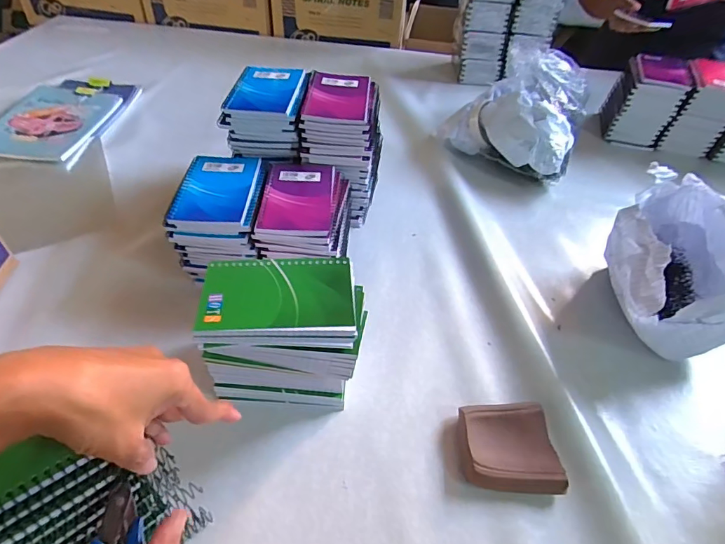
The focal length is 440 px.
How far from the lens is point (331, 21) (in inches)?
46.07

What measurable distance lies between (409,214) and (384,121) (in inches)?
10.76

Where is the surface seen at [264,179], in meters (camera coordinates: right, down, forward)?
(-0.121, -0.115, 0.546)

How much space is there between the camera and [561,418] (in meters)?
0.455

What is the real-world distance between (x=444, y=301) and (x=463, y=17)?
2.487ft

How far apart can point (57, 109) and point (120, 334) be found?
1.808 ft

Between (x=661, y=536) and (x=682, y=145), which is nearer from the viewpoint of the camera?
(x=661, y=536)

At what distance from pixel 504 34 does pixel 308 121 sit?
2.213 feet

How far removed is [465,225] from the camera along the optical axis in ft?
2.211

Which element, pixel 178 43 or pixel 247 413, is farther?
pixel 178 43

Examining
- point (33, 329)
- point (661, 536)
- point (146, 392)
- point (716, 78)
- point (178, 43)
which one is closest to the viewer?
point (146, 392)

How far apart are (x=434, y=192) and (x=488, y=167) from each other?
141 millimetres

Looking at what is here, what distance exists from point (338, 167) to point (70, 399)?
1.447 ft

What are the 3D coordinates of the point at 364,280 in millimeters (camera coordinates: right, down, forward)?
(3, 11, 591)

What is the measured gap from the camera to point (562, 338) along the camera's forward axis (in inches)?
21.68

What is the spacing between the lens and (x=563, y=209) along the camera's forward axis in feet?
2.427

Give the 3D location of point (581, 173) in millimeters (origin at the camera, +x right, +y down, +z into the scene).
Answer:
(401, -180, 807)

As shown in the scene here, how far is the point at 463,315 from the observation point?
1.836 feet

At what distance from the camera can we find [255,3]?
115.5 centimetres

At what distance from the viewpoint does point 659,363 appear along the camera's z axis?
0.522 metres

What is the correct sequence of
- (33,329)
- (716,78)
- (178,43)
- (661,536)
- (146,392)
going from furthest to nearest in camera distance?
(178,43) → (716,78) → (33,329) → (661,536) → (146,392)

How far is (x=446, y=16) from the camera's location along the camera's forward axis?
4.532 ft

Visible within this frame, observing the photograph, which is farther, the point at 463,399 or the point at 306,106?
the point at 306,106
